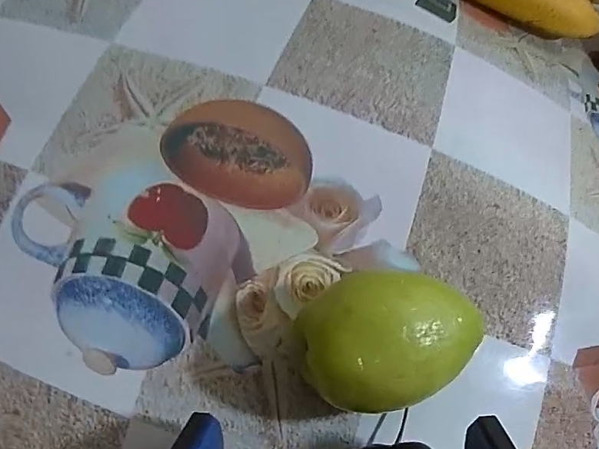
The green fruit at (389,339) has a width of 4.6 centimetres.
